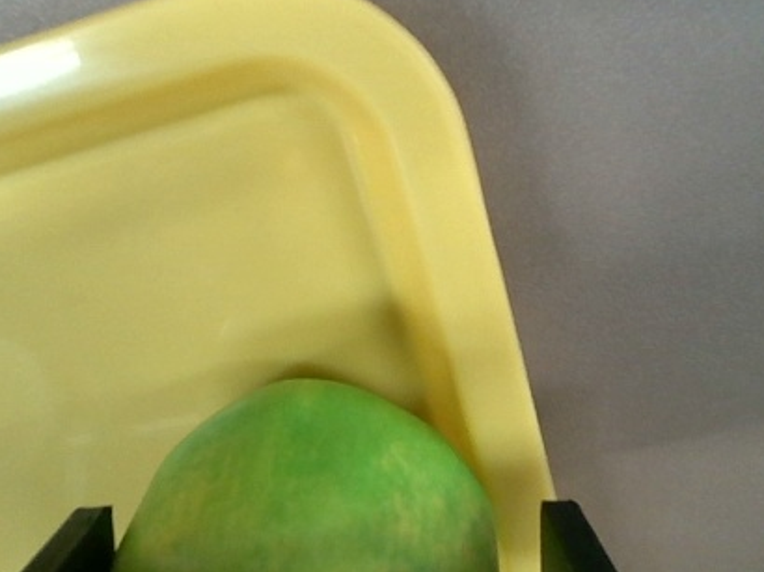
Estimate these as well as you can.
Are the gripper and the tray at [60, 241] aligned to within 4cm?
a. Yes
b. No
b
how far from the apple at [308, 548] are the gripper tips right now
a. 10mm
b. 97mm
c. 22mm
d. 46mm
d
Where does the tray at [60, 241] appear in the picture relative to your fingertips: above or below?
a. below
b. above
b
